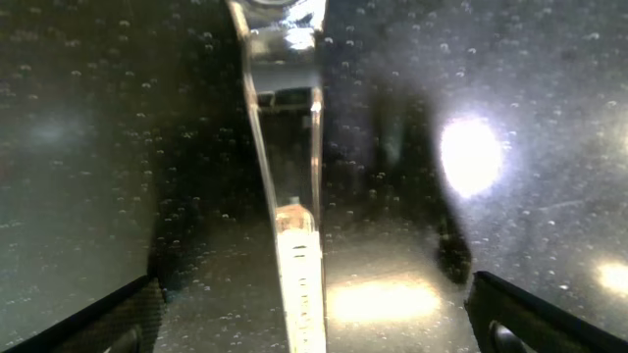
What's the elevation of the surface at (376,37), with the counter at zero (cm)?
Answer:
It's 0.0 centimetres up.
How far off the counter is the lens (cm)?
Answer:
It's 8.2 centimetres up.
